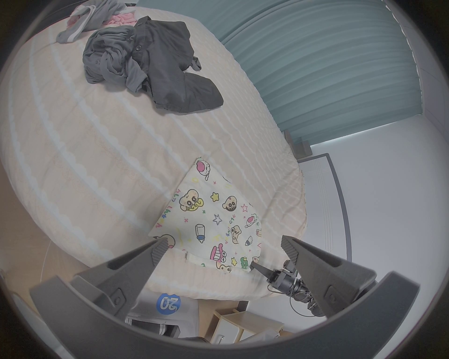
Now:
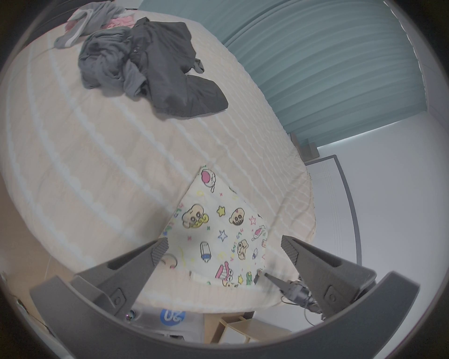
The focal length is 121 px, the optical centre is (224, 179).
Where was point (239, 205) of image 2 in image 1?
[232, 193]
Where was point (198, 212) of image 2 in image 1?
[194, 197]
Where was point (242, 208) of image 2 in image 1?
[234, 197]
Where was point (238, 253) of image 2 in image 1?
[232, 237]
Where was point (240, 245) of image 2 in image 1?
[232, 230]
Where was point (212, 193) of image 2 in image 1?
[207, 181]
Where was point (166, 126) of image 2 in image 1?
[165, 121]
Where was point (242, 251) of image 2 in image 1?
[235, 236]
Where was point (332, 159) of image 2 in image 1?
[325, 157]
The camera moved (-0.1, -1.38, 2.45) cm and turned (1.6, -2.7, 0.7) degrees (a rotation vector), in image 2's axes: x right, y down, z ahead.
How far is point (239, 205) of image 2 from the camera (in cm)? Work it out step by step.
Match in image 1: (232, 193)
Lens distortion: small
Corrected for the turn = (232, 193) rotated by (-1.6, 2.7, -0.7) degrees = (238, 196)
Disparity in y = 196 - 205 = -9 px, too small to triangulate
Depth ≈ 28.7 cm
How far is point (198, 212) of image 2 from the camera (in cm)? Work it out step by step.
Match in image 1: (194, 197)
Lens distortion: small
Corrected for the turn = (194, 197) rotated by (-1.6, 2.7, -0.7) degrees = (200, 201)
Disparity in y = 201 - 212 = -11 px
Pixels from centre = 201 - 179 = 22 px
Depth = (focal length × move down - pixels from centre × move ahead) / disparity = (121 × (-1.38) - 22 × 2.45) / (-11) = (-166.98 - 53.9) / (-11) = -220.88 / (-11) = 20.1 cm
